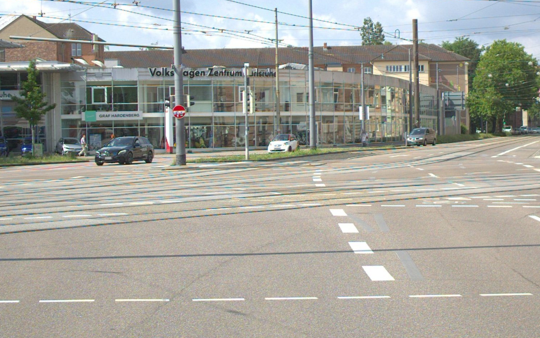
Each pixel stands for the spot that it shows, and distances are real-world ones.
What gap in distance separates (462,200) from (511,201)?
1009 mm

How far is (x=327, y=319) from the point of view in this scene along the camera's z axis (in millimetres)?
10643

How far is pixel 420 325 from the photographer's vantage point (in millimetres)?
10226

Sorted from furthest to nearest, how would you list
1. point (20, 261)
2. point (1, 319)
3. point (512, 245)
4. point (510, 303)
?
point (512, 245)
point (20, 261)
point (510, 303)
point (1, 319)

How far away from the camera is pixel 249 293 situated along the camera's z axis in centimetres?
1235

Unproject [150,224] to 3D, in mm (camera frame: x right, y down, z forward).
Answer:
(-1978, 913, 20423)

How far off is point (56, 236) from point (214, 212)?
5.10m

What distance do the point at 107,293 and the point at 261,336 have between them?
3055mm

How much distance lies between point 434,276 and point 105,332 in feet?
16.8

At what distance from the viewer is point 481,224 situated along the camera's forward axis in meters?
20.5

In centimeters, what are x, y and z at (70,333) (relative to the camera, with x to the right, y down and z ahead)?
(-157, 129, 979)

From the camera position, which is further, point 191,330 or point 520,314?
point 520,314

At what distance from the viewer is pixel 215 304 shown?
1151 cm

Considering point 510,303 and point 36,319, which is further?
point 510,303

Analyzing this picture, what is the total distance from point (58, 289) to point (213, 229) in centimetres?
715

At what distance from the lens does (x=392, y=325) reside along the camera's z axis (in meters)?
10.3

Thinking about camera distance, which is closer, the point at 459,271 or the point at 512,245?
the point at 459,271

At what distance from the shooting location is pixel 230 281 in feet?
44.4

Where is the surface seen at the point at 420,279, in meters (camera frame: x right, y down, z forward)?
(1.65, 1.20, 13.50)

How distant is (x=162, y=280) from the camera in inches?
526

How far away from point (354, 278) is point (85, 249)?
14.9 feet

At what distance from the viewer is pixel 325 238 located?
60.6 feet

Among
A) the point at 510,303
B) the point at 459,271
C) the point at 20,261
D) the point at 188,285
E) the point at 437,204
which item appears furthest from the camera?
the point at 437,204
